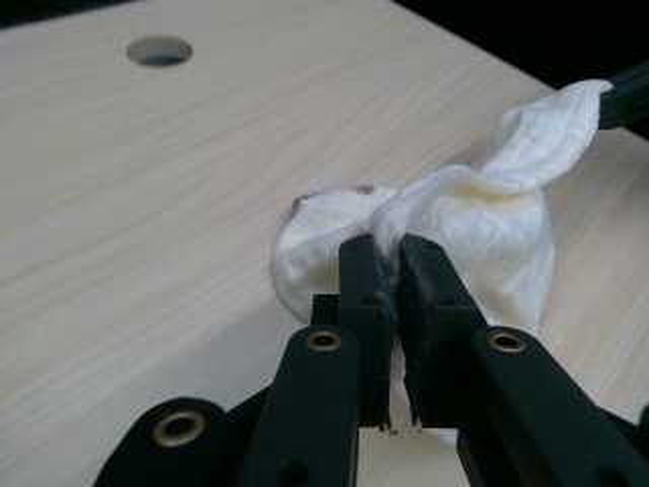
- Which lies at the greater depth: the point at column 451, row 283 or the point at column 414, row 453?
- The point at column 414, row 453
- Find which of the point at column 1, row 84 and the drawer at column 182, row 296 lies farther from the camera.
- Not in the image
